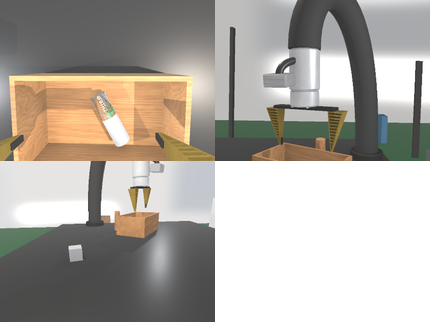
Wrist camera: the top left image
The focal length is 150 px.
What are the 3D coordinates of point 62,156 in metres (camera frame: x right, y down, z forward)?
(-0.054, 0.092, 0.180)

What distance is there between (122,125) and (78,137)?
0.214 ft

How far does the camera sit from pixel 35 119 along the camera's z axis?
0.179 meters

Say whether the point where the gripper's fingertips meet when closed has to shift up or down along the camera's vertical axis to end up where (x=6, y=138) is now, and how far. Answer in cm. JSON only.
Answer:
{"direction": "down", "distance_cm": 3.7}

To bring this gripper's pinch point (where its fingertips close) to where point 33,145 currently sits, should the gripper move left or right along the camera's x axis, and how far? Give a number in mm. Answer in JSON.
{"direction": "left", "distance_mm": 71}

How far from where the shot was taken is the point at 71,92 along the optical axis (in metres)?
0.204

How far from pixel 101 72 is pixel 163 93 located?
0.086 m

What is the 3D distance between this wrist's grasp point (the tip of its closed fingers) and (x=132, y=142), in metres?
0.105

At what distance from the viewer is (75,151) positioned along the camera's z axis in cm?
19.1

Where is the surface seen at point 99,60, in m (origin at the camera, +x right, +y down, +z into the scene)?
(-0.011, -0.027, 0.202)

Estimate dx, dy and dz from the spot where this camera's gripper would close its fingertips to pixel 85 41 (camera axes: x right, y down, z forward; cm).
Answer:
(-1.5, -9.8, 7.7)

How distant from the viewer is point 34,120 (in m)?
0.175

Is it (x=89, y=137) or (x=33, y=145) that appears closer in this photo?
(x=33, y=145)

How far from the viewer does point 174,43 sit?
0.643ft

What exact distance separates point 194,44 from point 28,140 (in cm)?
23.1

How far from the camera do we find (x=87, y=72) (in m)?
0.204

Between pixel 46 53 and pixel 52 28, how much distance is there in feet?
0.114

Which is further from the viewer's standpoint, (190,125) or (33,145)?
(190,125)

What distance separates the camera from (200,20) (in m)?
0.192

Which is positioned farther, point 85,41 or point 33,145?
point 85,41

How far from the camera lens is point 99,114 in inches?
7.38

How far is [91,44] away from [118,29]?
40 mm

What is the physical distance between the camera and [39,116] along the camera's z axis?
7.39 inches

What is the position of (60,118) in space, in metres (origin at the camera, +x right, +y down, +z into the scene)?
(-0.065, 0.054, 0.208)

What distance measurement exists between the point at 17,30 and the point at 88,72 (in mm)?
112
